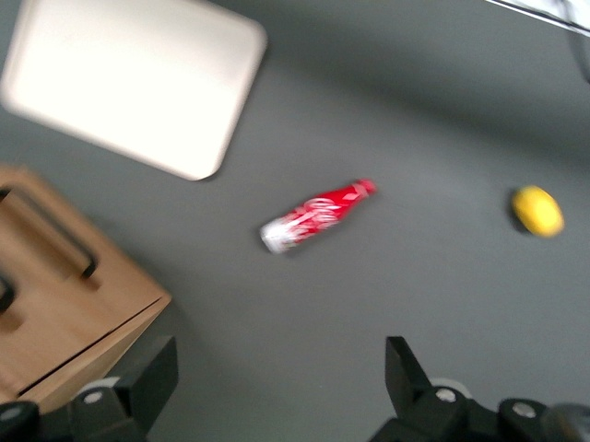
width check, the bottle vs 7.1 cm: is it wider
no
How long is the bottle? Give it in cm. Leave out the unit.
20.5
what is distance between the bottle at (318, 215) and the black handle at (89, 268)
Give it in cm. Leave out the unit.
34.1
